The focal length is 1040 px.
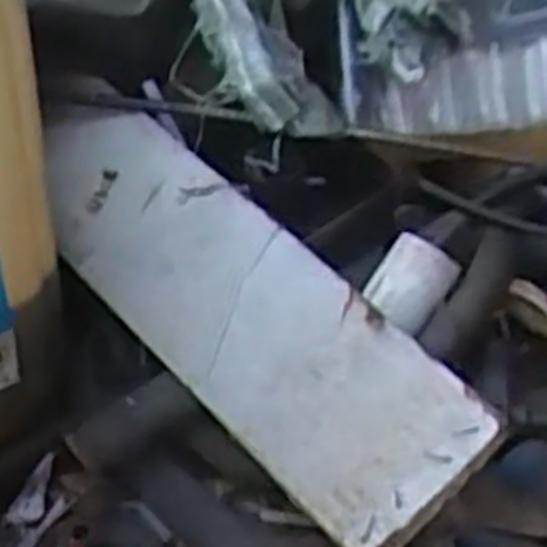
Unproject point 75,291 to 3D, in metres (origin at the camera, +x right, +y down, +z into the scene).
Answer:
(-0.116, 0.010, 0.609)

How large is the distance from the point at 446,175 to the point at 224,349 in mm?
204

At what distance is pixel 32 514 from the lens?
23.99 inches

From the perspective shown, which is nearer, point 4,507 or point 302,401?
point 302,401

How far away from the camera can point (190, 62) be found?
0.617m

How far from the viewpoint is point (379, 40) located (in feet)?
1.983

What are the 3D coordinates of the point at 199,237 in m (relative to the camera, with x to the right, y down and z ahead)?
(-0.041, -0.019, 0.569)

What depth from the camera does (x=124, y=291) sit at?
1.892 feet

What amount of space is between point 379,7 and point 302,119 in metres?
0.089

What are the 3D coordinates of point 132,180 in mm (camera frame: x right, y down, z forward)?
(-82, -54, 605)

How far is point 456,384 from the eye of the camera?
510mm

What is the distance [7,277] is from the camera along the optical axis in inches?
20.41

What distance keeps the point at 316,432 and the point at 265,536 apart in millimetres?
106

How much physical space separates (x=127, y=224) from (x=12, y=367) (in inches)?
4.09

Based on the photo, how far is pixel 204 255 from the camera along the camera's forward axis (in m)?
0.565

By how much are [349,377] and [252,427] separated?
0.055 m

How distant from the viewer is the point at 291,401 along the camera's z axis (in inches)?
20.76

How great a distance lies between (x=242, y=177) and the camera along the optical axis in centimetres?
61.7

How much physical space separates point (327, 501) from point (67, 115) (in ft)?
0.965

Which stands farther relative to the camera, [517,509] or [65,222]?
[65,222]

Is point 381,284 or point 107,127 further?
point 107,127
